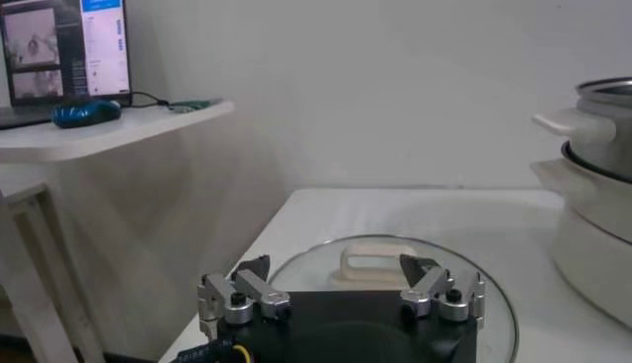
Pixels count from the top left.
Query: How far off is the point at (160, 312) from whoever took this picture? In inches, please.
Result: 41.1 in, roughly.
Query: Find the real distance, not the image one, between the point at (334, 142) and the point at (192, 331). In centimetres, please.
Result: I get 47.1 cm.
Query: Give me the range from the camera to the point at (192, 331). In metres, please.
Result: It's roughly 0.359 m from the lens.
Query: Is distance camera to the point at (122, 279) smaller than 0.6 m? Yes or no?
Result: no
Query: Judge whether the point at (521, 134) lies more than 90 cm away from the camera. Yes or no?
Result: no
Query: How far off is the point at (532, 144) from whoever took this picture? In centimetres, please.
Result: Depth: 61.8 cm.
